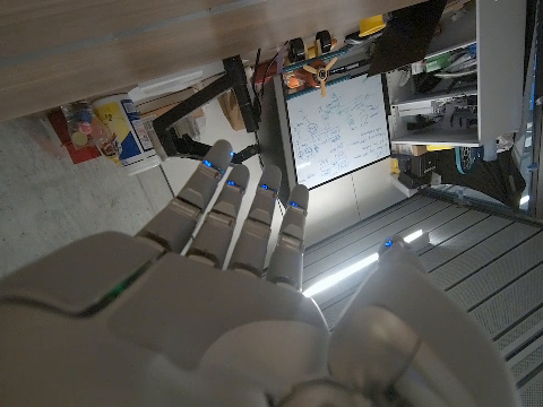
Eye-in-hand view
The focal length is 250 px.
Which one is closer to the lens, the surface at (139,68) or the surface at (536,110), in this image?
the surface at (139,68)

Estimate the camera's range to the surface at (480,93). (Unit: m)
approximately 1.69 m

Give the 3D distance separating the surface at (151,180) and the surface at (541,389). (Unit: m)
approximately 2.42 m

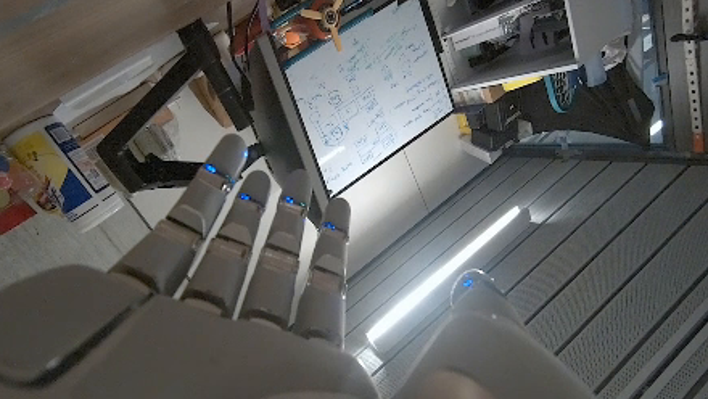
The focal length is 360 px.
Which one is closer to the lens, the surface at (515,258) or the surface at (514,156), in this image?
the surface at (515,258)

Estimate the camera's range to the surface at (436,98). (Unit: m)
approximately 2.71 m

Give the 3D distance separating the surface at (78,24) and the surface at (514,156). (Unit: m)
approximately 3.39 m

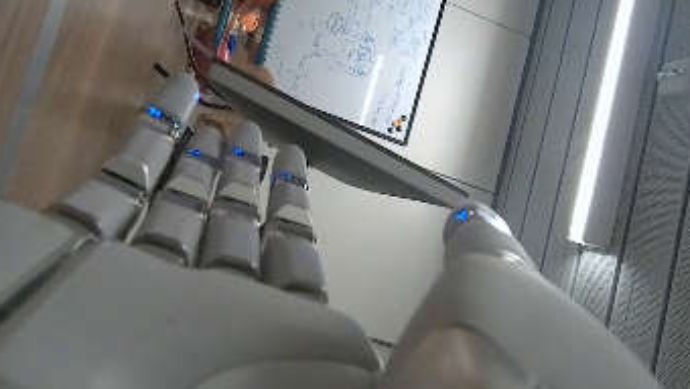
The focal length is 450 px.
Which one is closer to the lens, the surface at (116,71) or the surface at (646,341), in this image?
the surface at (116,71)

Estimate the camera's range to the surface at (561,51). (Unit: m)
approximately 2.43 m

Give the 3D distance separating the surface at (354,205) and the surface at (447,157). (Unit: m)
approximately 0.60 m

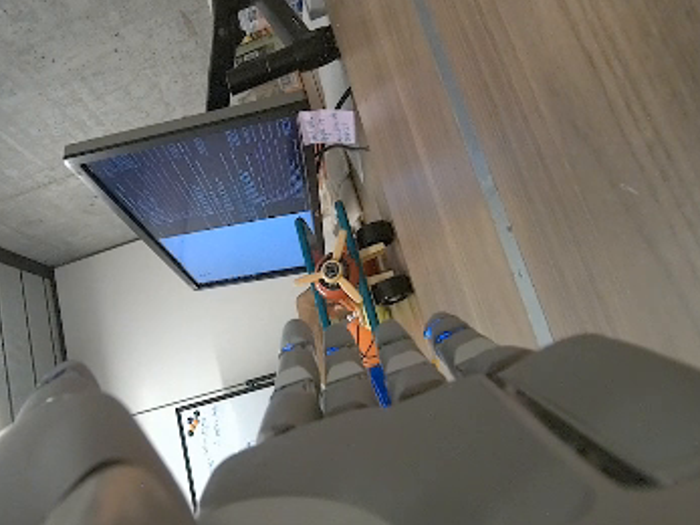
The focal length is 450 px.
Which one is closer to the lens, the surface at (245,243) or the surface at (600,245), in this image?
the surface at (600,245)

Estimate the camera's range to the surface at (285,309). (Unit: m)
approximately 2.31 m

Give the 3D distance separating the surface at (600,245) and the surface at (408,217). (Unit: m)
approximately 0.29 m

